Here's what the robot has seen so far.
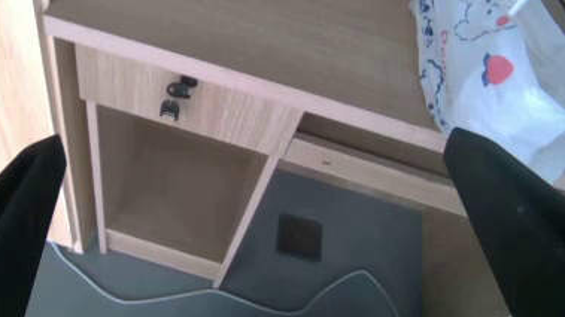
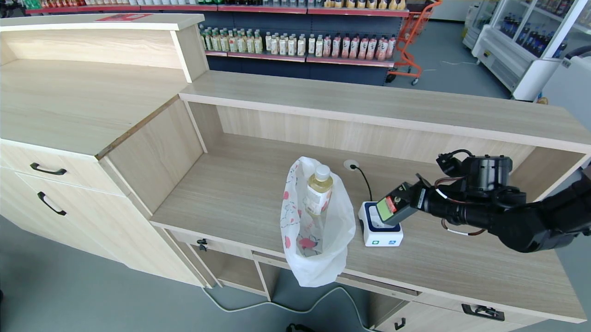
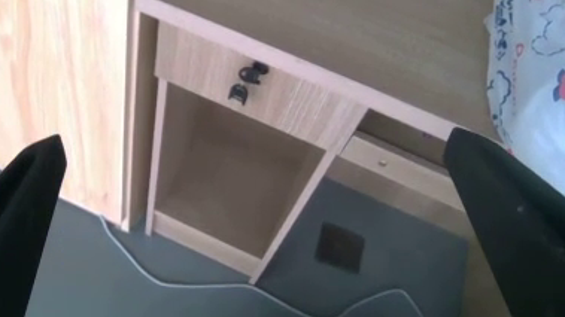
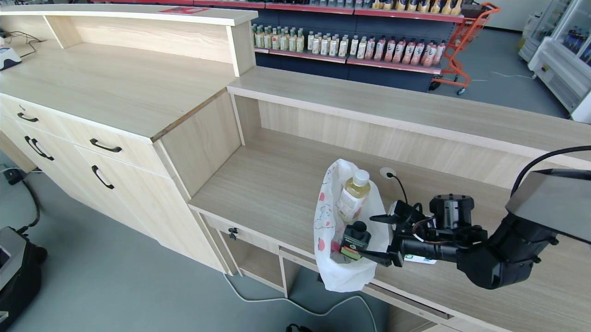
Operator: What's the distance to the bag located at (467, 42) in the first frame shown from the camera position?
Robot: 20.0 inches
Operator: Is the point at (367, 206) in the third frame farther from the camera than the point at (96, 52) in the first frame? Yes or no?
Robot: Yes
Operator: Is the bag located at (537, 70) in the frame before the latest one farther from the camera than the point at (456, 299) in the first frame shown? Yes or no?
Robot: No
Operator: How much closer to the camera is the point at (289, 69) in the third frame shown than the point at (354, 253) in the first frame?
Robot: 26.7 inches
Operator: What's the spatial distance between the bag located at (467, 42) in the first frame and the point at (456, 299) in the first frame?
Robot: 29.5 inches
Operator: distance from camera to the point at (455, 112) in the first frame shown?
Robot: 20.5 inches
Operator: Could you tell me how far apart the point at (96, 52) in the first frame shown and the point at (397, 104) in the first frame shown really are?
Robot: 14.1 inches
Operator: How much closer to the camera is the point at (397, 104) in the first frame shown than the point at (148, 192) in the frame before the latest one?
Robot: 17.9 inches
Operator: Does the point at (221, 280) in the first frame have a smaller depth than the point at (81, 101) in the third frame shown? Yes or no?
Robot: No
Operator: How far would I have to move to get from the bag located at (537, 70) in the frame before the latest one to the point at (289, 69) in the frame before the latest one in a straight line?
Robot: 9.9 inches
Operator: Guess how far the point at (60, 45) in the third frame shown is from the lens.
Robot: 26.4 inches
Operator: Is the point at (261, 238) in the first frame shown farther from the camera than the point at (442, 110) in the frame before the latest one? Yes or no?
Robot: Yes
